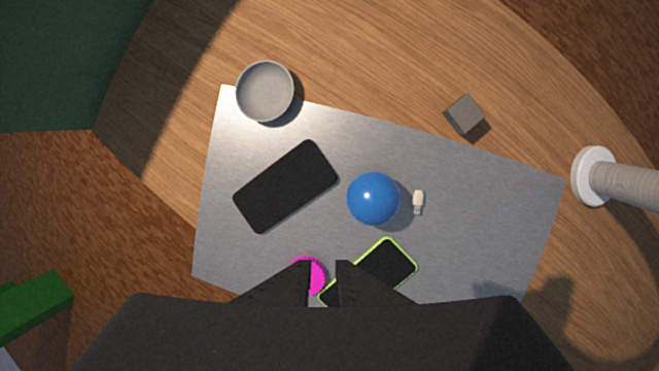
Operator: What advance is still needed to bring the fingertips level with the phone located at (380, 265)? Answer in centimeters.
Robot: about 25.3 cm
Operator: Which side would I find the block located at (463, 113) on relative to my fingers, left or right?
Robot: right
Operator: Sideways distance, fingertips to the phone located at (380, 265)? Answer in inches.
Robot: right: 3.0 in
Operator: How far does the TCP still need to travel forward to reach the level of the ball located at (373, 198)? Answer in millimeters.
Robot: about 211 mm
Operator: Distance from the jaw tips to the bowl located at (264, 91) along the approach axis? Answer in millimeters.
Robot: about 312 mm
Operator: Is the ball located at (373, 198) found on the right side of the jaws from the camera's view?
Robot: yes
